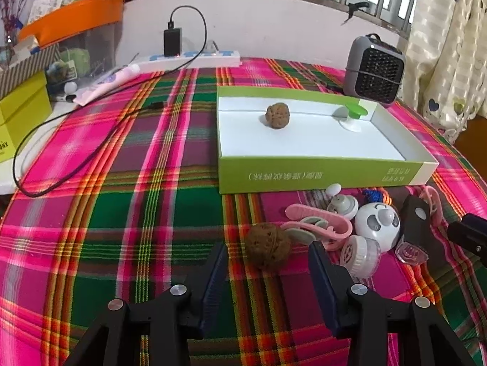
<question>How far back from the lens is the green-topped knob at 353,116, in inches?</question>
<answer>10.3 inches</answer>
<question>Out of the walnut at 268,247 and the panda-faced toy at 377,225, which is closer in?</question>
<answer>the walnut</answer>
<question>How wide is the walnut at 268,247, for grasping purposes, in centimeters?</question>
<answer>2.8 centimeters</answer>
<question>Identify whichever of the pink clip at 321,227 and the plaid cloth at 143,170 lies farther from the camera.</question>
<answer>the plaid cloth</answer>
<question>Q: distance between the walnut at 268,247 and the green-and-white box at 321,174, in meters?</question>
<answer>0.079 meters</answer>
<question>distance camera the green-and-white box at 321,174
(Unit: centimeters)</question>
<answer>16.9 centimeters</answer>
